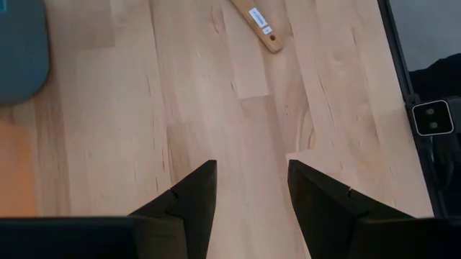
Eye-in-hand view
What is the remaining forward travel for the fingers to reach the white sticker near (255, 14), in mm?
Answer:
approx. 242 mm
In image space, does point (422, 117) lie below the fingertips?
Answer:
no
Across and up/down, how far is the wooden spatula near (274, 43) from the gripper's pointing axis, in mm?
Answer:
45 mm right, 60 mm up
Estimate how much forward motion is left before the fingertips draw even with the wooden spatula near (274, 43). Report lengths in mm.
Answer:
approx. 233 mm
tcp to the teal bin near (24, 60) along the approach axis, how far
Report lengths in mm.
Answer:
approx. 129 mm
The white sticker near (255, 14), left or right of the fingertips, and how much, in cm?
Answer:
1.9 cm right
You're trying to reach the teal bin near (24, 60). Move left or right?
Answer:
left
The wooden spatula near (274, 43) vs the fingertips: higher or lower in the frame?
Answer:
higher
